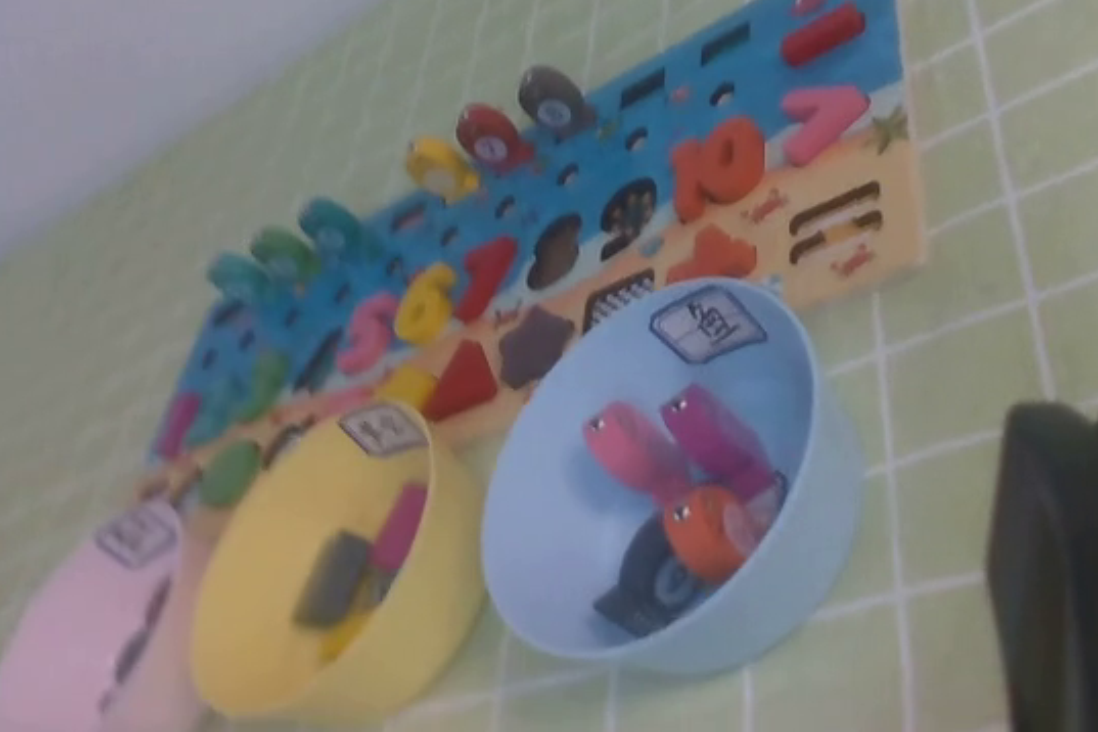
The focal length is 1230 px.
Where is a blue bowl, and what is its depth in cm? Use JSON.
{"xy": [561, 522], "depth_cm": 38.7}
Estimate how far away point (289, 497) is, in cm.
48.1
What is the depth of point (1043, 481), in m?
0.100
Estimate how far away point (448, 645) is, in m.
0.404
